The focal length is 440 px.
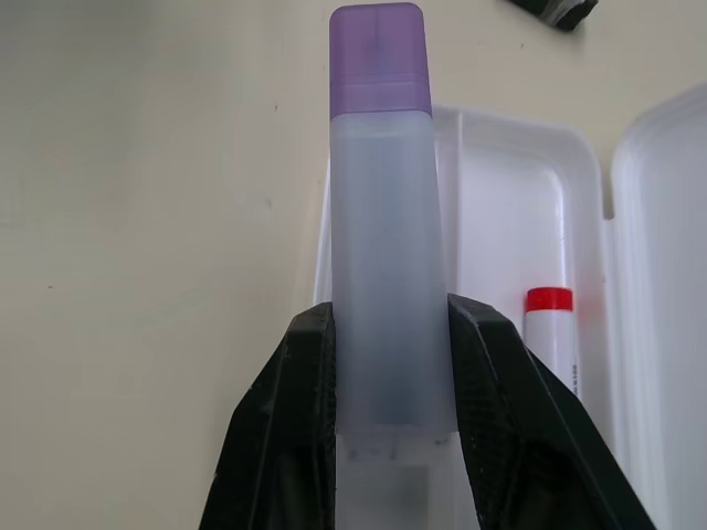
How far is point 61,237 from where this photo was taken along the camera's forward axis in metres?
0.131

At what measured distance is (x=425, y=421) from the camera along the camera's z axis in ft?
0.277

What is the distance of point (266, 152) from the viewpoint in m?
0.151

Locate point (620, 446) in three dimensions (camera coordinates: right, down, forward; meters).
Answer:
(0.086, 0.057, 0.136)

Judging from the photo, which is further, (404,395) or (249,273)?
(249,273)

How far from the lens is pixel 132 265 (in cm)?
13.3

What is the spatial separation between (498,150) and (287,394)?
0.136 m

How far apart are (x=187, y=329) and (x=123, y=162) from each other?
0.059 m

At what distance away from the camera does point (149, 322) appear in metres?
0.131

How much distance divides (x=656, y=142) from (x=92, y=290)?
18.1 centimetres

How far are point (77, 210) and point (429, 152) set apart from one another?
109 millimetres

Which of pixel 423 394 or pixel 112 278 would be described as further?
pixel 112 278

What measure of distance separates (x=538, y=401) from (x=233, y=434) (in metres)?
0.044

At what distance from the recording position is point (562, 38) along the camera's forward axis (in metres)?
0.190

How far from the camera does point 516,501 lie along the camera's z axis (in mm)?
62

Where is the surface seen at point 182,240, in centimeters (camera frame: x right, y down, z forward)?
(-5.3, -0.8, 13.8)

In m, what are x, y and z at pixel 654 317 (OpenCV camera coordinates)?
(0.096, 0.016, 0.135)

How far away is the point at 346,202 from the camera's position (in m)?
0.095

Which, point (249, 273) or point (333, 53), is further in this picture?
point (249, 273)

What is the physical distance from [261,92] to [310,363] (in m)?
0.118

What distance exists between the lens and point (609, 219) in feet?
0.496
